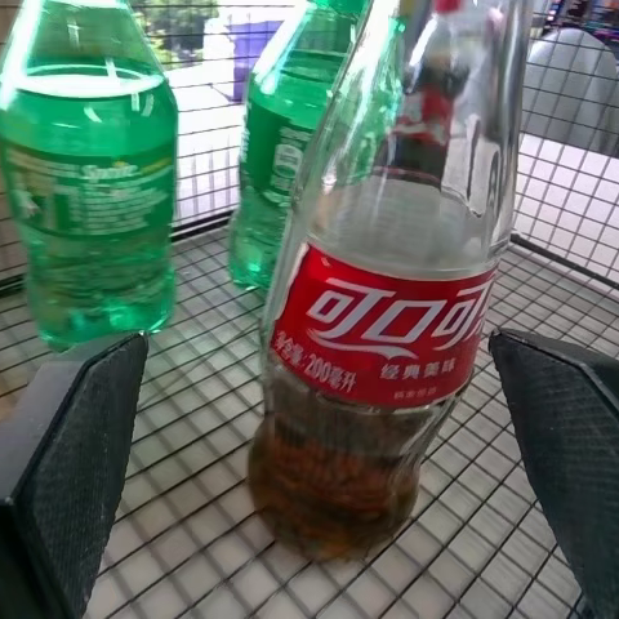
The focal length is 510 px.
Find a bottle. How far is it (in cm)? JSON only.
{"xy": [84, 106], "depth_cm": 15.5}
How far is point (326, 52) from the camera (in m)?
0.197
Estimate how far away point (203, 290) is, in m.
0.273
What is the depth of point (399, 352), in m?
0.111
